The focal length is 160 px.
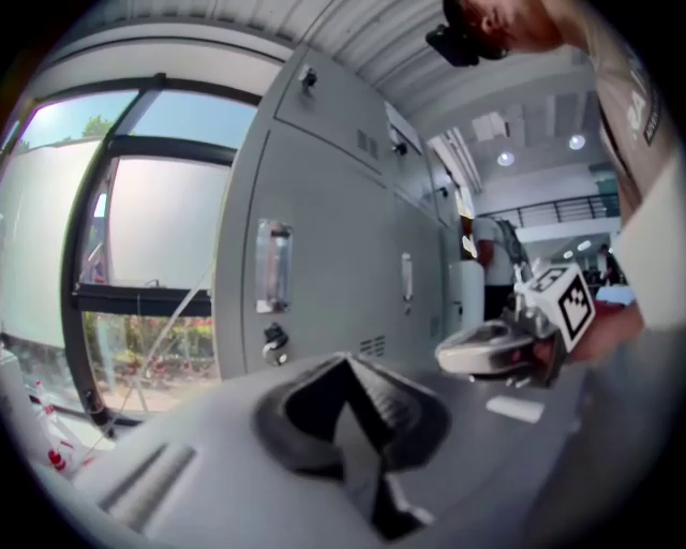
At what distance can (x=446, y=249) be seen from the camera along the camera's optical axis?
56.2 centimetres

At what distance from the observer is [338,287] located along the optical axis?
23.6cm

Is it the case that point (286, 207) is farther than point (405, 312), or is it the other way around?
point (405, 312)

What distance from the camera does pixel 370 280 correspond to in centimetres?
28.0

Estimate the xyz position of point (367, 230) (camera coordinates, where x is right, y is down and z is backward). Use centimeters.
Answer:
(4.0, -8.1, -28.4)

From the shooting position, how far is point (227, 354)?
0.140 m

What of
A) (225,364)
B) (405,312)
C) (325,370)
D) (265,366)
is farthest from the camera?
(405,312)

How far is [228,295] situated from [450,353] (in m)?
0.246

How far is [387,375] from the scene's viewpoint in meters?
0.073

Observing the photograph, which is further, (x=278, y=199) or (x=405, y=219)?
(x=405, y=219)

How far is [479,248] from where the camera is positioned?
1.118 metres

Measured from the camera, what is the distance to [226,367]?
137 millimetres

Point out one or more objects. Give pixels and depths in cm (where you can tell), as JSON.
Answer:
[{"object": "lock", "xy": [276, 340], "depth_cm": 15.2}, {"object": "large window", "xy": [63, 214]}, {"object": "handle", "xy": [272, 266], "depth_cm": 18.0}]

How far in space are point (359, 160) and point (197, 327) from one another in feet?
3.152

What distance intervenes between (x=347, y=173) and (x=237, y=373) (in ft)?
1.120

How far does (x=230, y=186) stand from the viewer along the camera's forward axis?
5.92 inches

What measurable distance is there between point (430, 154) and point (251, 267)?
87.3 cm

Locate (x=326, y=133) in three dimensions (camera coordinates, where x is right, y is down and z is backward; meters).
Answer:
(-0.033, -0.259, -0.240)
